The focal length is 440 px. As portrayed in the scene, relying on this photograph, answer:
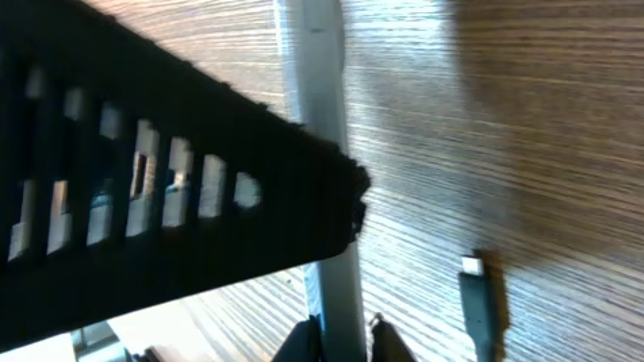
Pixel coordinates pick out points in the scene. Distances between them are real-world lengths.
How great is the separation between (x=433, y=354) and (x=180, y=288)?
0.465 feet

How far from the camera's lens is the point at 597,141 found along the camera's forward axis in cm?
11.4

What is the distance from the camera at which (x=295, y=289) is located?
24.5 cm

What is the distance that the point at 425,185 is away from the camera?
0.531ft

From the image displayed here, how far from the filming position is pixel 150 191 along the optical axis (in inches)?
2.47

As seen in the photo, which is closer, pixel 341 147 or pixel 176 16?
pixel 341 147

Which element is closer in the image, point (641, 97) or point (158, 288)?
point (158, 288)

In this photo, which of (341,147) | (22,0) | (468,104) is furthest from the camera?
(468,104)

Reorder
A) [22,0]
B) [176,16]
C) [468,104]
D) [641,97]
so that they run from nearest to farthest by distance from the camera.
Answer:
[22,0]
[641,97]
[468,104]
[176,16]

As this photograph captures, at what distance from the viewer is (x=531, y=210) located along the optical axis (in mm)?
132

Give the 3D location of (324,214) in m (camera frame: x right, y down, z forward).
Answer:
(0.000, 0.005, 0.066)

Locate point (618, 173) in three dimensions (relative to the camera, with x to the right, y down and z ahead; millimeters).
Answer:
(79, -2, 112)

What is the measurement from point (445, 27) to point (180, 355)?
1.286ft

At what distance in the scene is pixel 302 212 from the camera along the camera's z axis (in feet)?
0.214

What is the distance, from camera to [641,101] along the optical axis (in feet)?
0.344

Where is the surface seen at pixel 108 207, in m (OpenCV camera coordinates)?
(-0.029, 0.004, 0.063)

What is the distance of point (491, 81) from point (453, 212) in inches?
1.87

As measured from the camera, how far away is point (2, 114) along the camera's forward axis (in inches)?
2.25

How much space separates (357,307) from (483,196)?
0.279 ft

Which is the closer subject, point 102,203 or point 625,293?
point 102,203

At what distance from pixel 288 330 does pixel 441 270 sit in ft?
0.417

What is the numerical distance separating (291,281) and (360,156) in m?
0.096

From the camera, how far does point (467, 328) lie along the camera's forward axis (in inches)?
6.09
